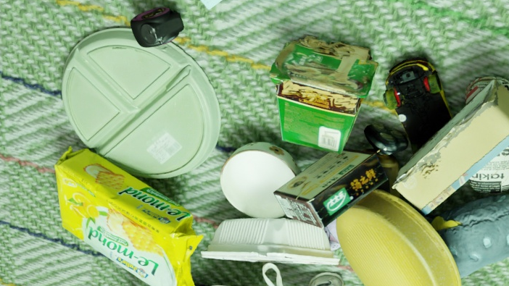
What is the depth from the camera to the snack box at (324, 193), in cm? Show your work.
Opposite edges: (289, 217), (376, 154)
True size parallel to the image plane: about 13.7 cm
Size in the image = sqrt((376 - 289)^2 + (217 - 154)^2) = 107 px
Focal length: about 670 px
Distance from the camera = focal length * true size / size in the image = 670 * 13.7 / 107 = 85.8 cm
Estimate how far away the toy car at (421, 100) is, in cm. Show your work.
Opposite edges: (395, 64), (435, 133)
True size parallel to the image plane: about 10.3 cm
Size in the image = sqrt((435 - 395)^2 + (133 - 64)^2) = 80 px
Distance from the camera = focal length * true size / size in the image = 670 * 10.3 / 80 = 86.3 cm
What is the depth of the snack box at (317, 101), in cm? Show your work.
Opposite edges: (329, 41), (307, 146)
True size parallel to the image plane: about 13.3 cm
Size in the image = sqrt((329 - 307)^2 + (146 - 41)^2) = 107 px
Distance from the camera = focal length * true size / size in the image = 670 * 13.3 / 107 = 83.3 cm
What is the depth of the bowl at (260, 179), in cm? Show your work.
Opposite edges: (221, 173), (298, 172)
True size parallel to the image plane: about 10.9 cm
Size in the image = sqrt((298 - 221)^2 + (173 - 172)^2) = 77 px
Distance from the camera = focal length * true size / size in the image = 670 * 10.9 / 77 = 94.8 cm
